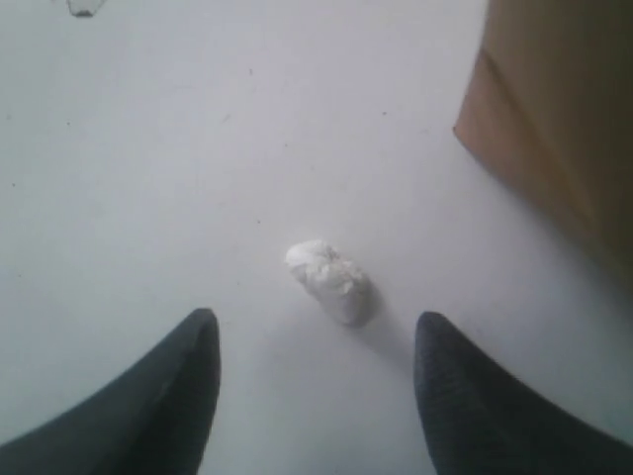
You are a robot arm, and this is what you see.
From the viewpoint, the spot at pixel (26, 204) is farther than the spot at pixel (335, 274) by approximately 3.0 centimeters.
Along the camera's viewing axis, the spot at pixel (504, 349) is 14.0 centimeters out.
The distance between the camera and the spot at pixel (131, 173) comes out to 16.2 centimeters.
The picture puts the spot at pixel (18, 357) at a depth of 16.0 centimeters.
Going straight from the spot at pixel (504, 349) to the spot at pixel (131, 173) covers 12.8 centimeters.
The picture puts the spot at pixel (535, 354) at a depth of 13.8 centimeters.
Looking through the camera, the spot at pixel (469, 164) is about 14.7 centimeters away.
